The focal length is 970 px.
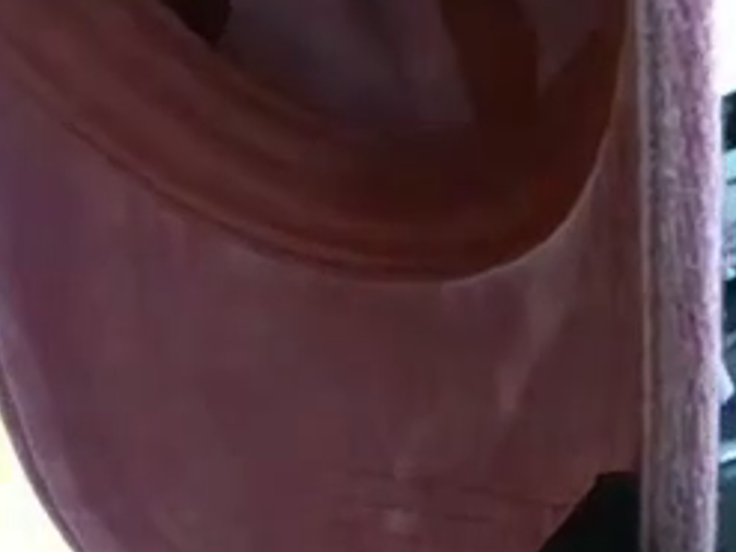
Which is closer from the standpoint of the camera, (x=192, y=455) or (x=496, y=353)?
(x=496, y=353)

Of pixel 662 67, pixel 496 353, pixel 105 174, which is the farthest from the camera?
pixel 105 174

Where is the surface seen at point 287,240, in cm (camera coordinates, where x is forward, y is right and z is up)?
(16.2, -1.2, 0.6)

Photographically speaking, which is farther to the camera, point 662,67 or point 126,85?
point 126,85

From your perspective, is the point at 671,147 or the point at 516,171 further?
the point at 516,171

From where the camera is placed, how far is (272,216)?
0.162 m

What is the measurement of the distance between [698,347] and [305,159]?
95 millimetres

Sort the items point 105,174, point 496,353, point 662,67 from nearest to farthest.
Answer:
point 662,67 → point 496,353 → point 105,174

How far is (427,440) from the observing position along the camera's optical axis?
0.512 feet

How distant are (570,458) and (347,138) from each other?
64 mm

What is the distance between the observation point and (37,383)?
17.7cm

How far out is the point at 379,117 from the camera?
0.166 metres

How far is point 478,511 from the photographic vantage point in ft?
0.497

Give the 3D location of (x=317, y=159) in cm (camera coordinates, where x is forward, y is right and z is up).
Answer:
(16.2, -0.7, 1.9)

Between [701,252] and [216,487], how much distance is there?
11.4 centimetres

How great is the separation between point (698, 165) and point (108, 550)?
132 mm

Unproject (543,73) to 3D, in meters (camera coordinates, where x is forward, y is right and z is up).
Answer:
(0.152, 0.028, 0.032)

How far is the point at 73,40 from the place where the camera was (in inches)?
6.53

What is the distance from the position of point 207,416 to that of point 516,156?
0.070 meters

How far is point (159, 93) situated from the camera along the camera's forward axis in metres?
0.165

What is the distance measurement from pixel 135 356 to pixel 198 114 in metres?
0.043

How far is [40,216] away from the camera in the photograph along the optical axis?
0.573ft

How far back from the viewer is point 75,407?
177 millimetres
